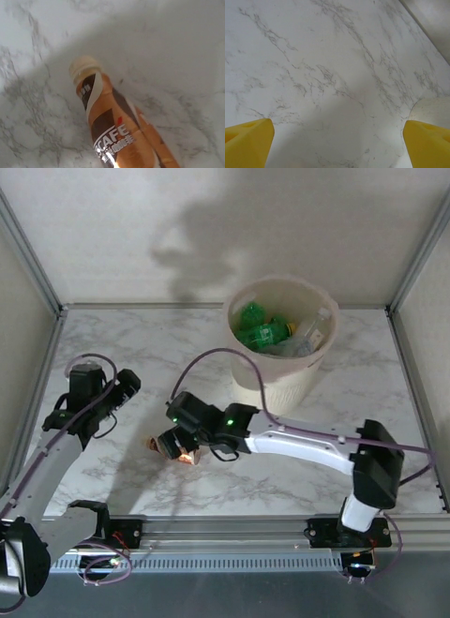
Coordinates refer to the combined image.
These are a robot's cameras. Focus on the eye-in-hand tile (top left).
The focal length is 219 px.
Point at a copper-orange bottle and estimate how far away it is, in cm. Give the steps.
Location: (127, 161)
Endpoints: (94, 149), (144, 118)
Span in pixels = sqrt((144 - 94)**2 + (149 - 118)**2) = 59 px
Real span ~ 5.1 cm
Depth = focal length * real span / span in pixels = 219 * 5.1 / 59 = 18.9 cm
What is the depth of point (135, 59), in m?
0.25
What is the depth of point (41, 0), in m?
0.28
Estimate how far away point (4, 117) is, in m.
0.26
